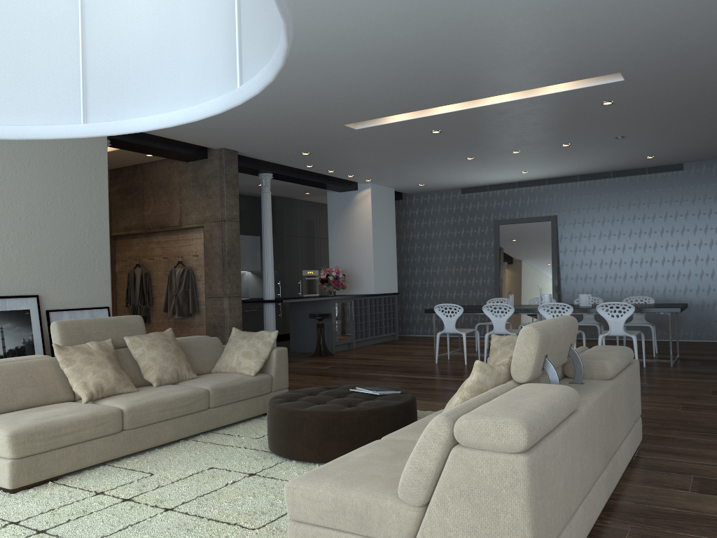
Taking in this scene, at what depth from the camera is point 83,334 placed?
4711 millimetres

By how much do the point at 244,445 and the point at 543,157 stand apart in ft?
23.0

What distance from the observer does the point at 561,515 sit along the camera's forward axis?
2.26 metres

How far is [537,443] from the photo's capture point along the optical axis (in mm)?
2120

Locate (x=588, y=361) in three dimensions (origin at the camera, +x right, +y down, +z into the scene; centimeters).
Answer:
(125, 50, 337)

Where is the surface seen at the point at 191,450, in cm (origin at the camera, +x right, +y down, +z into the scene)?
(-117, 127, 436)

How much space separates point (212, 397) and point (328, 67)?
9.49 ft

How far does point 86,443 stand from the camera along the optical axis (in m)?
3.92

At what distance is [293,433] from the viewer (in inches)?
156

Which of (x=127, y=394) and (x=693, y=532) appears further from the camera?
(x=127, y=394)

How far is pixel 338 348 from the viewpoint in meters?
10.6

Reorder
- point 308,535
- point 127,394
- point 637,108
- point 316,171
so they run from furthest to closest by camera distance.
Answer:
point 316,171
point 637,108
point 127,394
point 308,535

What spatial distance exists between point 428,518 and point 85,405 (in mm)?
2907

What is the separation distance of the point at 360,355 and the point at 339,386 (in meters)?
5.04

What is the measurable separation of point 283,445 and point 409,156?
6005 millimetres

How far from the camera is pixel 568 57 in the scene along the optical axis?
5228mm

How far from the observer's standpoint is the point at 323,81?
5657 mm

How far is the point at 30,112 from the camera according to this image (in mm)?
820

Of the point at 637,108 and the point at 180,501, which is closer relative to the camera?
the point at 180,501

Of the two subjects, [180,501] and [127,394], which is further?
[127,394]

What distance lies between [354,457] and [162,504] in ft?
4.00

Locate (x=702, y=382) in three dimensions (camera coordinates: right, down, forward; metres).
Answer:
(3.58, 1.18, 6.47)

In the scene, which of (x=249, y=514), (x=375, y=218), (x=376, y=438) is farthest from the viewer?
(x=375, y=218)
